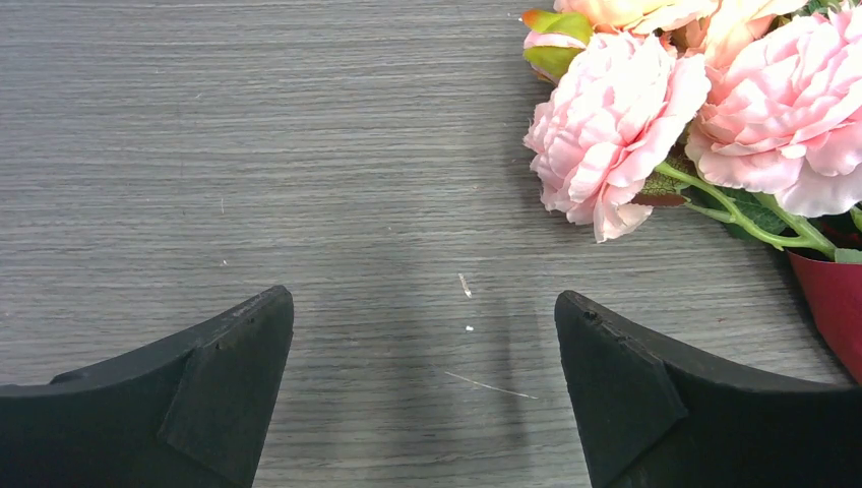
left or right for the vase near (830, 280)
right
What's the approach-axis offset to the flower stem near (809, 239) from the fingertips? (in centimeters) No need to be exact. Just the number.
3
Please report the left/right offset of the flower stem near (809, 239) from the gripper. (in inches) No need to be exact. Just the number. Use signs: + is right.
6
